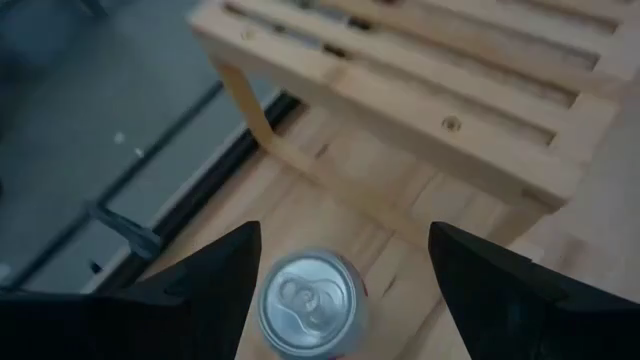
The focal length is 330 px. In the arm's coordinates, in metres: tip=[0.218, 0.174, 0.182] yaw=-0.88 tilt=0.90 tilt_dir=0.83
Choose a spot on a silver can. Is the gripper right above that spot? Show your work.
Silver can: pixel (312, 303)
Where the gripper would land: (374, 321)
Error right in the image ≈ -0.027 m
Error up in the image ≈ -0.008 m, after correcting for the viewing angle (in raw pixels, the point is above the landing spot)
Image right, in the arm's axes = (cos(yaw), sin(yaw)) = (cos(-0.88), sin(-0.88)) = (0.637, -0.771)
Image up, in the arm's axes = (-sin(yaw), cos(yaw)) = (0.771, 0.637)
Move = error right × image right + error up × image up = -0.027 × (0.637, -0.771) + (-0.008) × (0.771, 0.637) = (-0.023, 0.016) m
Target = tip + move = (0.218, 0.174) + (-0.023, 0.016) = (0.195, 0.190) m
Length of the move = √((-0.023)² + 0.016²) = 0.028 m
Lined up (within 0.02 m)? 0.028 ≥ 0.02, so no
